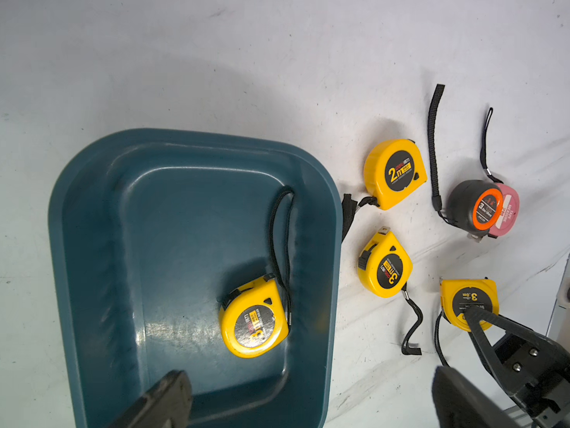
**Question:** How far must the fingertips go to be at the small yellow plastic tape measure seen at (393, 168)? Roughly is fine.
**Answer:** approx. 20 centimeters

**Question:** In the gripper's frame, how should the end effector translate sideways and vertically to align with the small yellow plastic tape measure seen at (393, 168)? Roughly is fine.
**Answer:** right 9 centimeters, up 3 centimeters

